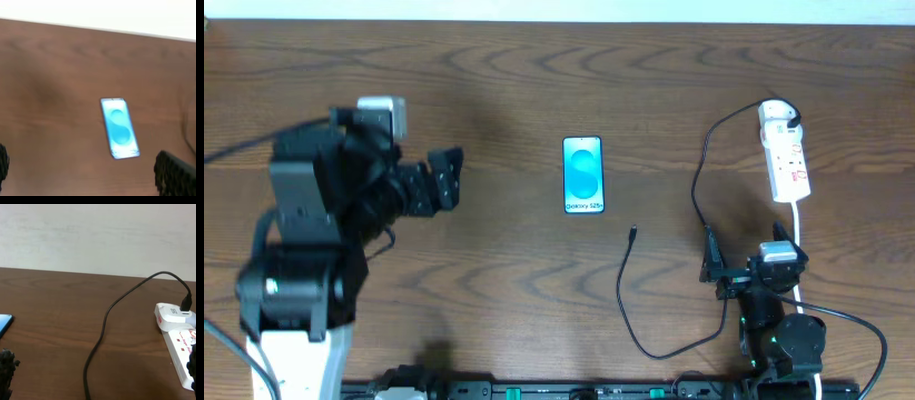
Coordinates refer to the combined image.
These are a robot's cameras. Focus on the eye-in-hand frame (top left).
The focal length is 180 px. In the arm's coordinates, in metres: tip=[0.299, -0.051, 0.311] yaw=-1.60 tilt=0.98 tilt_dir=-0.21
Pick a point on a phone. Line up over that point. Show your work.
Phone: at (119, 128)
Going straight down, the gripper lands at: (40, 184)
Offset right in the image ≈ 0.190 m
Offset up in the image ≈ 0.139 m
Image right, in the arm's axes = (cos(yaw), sin(yaw)) = (cos(-1.60), sin(-1.60)) = (-0.029, -1.000)
Image up, in the arm's axes = (-sin(yaw), cos(yaw)) = (1.000, -0.029)
Move = offset right * image right + offset up * image up = 0.190 * (-0.029, -1.000) + 0.139 * (1.000, -0.029) = (0.133, -0.194) m
New position = tip + move = (0.299, -0.051) + (0.133, -0.194) = (0.432, -0.245) m
Length of the move = sqrt(0.133^2 + (-0.194)^2) = 0.235 m
Lined up to begin with (within 0.02 m)? 0.235 >= 0.02, so no
